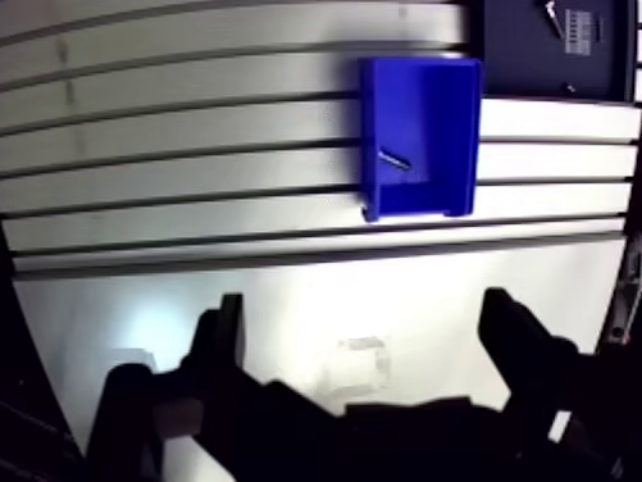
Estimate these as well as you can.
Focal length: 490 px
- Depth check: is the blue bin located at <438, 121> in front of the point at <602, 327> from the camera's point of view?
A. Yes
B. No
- A
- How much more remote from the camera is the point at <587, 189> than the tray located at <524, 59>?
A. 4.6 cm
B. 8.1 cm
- B
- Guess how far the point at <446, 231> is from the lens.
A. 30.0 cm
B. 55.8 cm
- B
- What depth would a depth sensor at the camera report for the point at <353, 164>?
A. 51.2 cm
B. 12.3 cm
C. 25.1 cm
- A
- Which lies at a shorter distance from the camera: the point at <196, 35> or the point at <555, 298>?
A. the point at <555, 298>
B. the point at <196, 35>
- B
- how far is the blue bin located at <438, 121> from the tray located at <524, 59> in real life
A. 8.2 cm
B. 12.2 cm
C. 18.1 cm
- B
